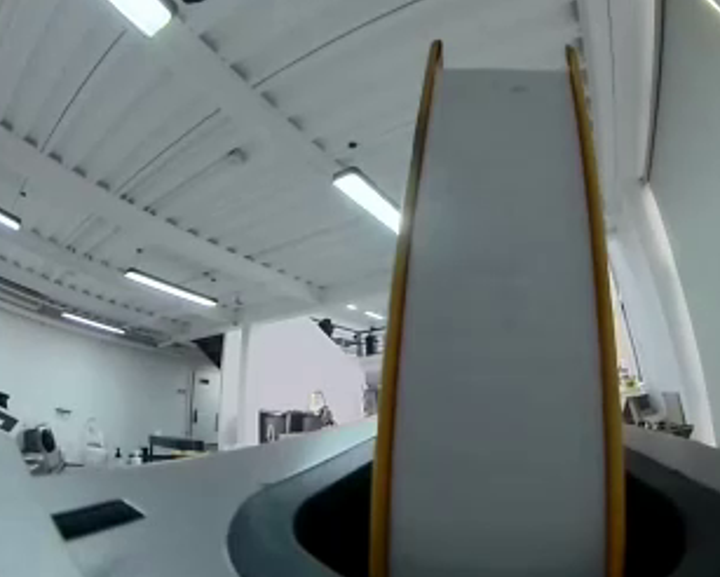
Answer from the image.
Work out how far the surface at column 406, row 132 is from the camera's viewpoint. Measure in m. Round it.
Looks like 2.19 metres.
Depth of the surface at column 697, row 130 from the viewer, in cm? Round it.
The surface at column 697, row 130 sits about 92 centimetres away.
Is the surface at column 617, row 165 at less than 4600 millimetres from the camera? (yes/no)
yes
